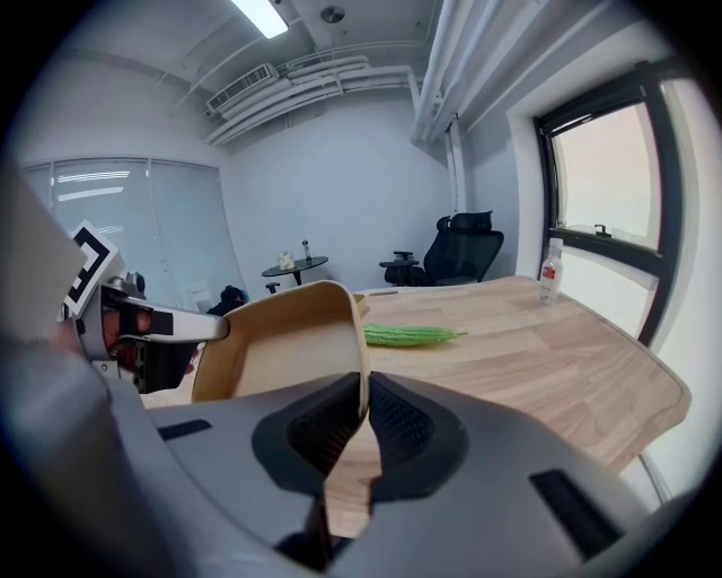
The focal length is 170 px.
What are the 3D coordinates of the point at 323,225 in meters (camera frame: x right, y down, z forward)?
(-0.517, -0.807, 2.057)

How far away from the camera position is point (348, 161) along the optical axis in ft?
5.88

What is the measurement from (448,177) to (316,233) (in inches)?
69.54

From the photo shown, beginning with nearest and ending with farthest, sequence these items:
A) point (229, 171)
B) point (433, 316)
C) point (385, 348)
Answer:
point (385, 348), point (433, 316), point (229, 171)

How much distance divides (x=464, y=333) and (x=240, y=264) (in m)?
2.86

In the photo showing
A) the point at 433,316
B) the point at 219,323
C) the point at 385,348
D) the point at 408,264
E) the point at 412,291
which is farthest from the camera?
the point at 408,264

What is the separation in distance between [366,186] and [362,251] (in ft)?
2.59

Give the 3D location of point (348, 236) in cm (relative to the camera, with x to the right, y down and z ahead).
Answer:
(-20.0, -65.6, 207.9)

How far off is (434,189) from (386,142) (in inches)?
31.96

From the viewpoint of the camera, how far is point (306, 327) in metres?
0.16

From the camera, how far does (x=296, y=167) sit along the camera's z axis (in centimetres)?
184.8

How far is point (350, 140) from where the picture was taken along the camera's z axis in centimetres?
170.1

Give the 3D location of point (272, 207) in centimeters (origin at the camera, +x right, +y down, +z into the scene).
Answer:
(-123.1, -110.0, 200.9)

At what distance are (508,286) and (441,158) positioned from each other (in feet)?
6.30

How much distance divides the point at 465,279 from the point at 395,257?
1407 mm

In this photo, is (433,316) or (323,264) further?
(323,264)

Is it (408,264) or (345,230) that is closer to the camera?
(408,264)

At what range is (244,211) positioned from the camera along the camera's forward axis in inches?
79.85

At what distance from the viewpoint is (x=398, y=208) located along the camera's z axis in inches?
74.91

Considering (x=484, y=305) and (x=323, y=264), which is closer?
(x=484, y=305)

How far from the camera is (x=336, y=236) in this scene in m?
2.09

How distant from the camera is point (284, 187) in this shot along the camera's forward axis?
1.93 meters

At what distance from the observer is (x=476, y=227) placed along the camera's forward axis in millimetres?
1018
